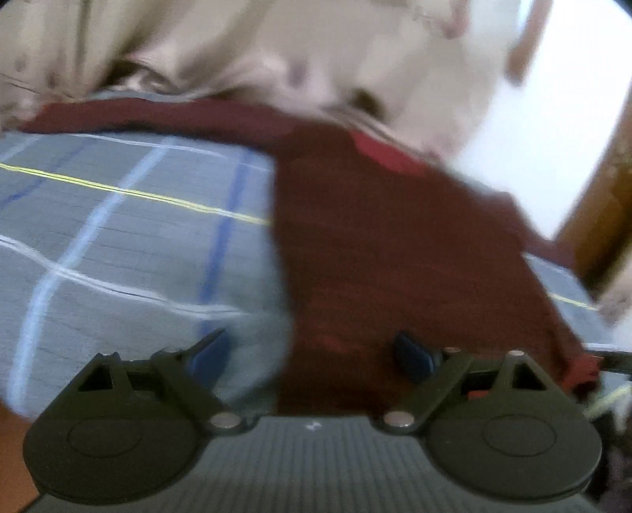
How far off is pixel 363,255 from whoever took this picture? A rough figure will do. 10 in
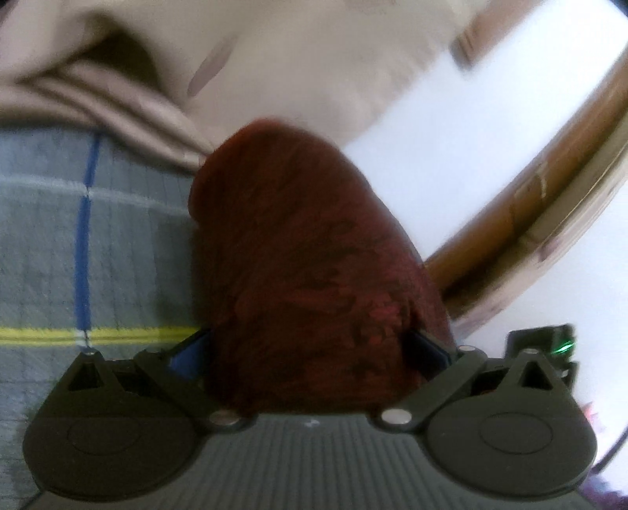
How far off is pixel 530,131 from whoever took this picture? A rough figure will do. 20 in
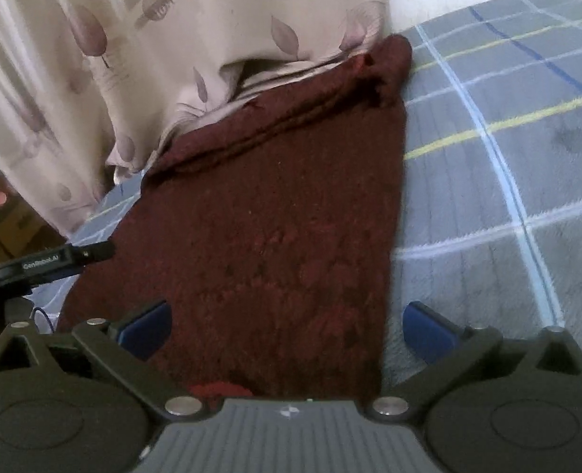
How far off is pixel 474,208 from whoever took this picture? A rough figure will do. 7 in
